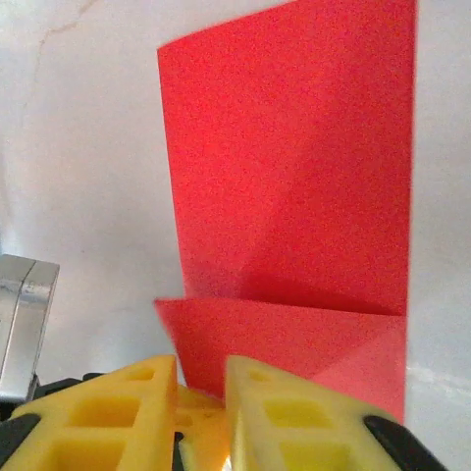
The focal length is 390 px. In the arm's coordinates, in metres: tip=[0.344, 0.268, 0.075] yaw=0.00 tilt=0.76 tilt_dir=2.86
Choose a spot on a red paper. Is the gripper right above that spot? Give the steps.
Red paper: at (351, 352)
Going straight down, the gripper lands at: (319, 293)
Error right in the image ≈ 0.014 m
Error up in the image ≈ -0.018 m
Image right, in the arm's axes = (cos(yaw), sin(yaw)) = (cos(0.00), sin(0.00)) = (1.000, 0.000)
Image up, in the arm's axes = (-sin(yaw), cos(yaw)) = (0.000, 1.000)
Move = error right · image right + error up · image up = 0.014 · (1.000, 0.000) + (-0.018) · (0.000, 1.000) = (0.014, -0.018) m
Target = tip + move = (0.344, 0.268) + (0.014, -0.018) = (0.358, 0.250) m
Length of the move = √(0.014² + (-0.018)²) = 0.023 m
Lined up (within 0.02 m)? 0.023 ≥ 0.02, so no
